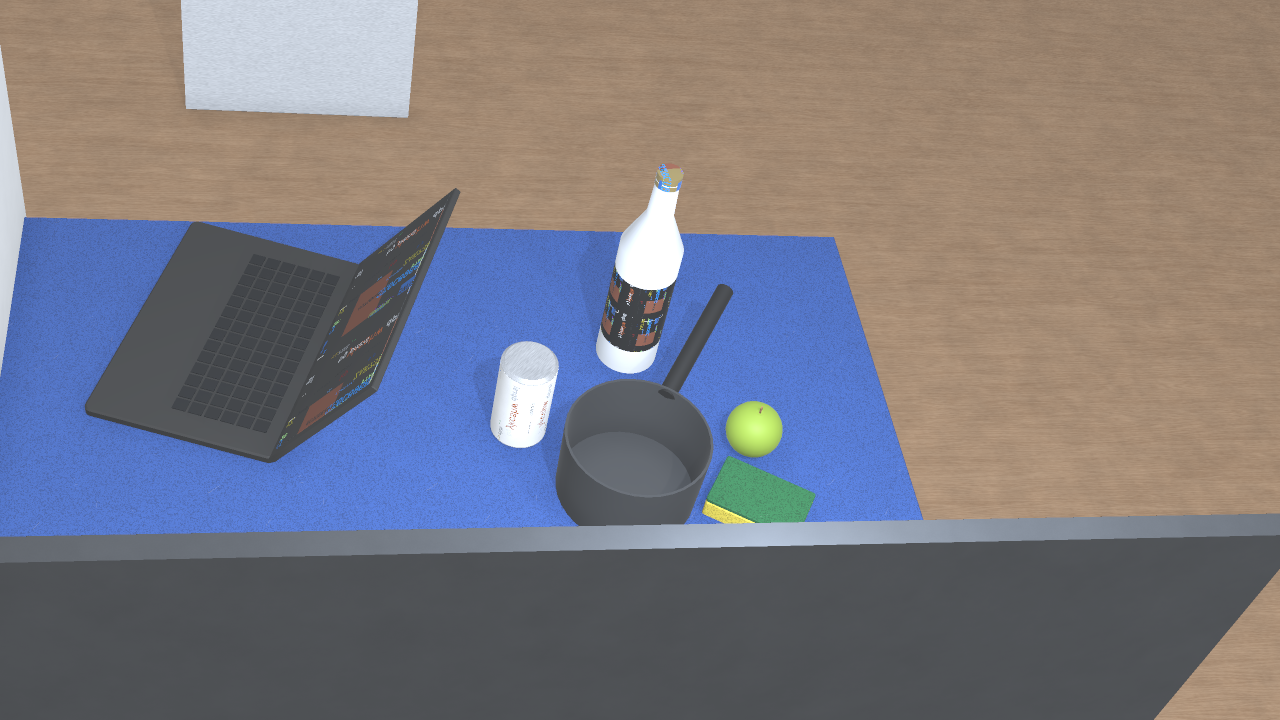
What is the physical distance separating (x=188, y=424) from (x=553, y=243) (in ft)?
1.81

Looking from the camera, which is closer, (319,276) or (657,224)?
(657,224)

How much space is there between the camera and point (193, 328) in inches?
73.98

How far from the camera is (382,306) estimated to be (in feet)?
5.91

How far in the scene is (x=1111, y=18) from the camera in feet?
13.31

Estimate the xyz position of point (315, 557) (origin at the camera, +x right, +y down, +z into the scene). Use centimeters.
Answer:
(-21.3, 13.0, 104.3)

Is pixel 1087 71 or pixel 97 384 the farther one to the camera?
pixel 1087 71

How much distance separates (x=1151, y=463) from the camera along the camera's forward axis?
3.04m

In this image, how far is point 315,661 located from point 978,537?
1.598 ft

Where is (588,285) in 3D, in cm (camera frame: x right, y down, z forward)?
(-6.7, -9.7, 205.8)

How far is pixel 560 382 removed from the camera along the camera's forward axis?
1940 millimetres

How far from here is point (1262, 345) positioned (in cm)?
332.3

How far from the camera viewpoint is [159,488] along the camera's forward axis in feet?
5.70

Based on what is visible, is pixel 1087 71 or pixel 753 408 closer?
pixel 753 408

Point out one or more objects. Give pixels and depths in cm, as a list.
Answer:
- pot (639, 444): 189.1 cm
- bottle (643, 280): 184.8 cm

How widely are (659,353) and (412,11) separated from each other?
1393 millimetres

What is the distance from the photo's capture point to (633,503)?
68.25 inches

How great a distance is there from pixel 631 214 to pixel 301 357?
145.6 cm
